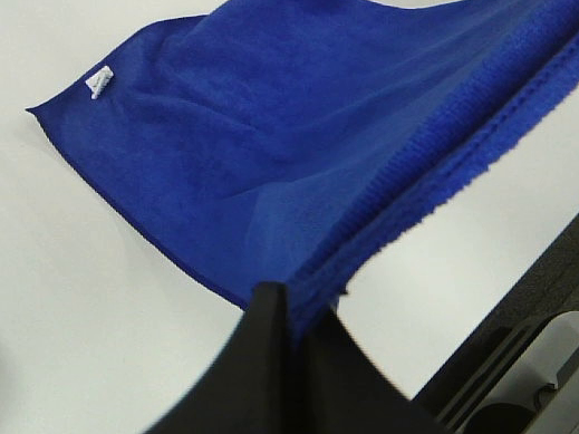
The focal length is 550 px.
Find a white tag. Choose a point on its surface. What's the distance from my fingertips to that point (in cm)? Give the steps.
Where the fingertips would meet: at (283, 324), depth: about 12.1 cm
White tag: at (99, 83), depth: about 50.9 cm
Ahead = object depth - fingertip depth = 50.9 - 12.1 = 38.8 cm
Right of the fingertips: about -16.9 cm
Down from the fingertips: about -12.1 cm
Distance = sqrt(ahead^2 + right^2 + down^2) = sqrt(38.8^2 + (-16.9)^2 + (-12.1)^2) = 44.0 cm
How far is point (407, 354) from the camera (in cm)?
44.7
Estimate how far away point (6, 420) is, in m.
0.431
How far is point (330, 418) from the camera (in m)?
0.070
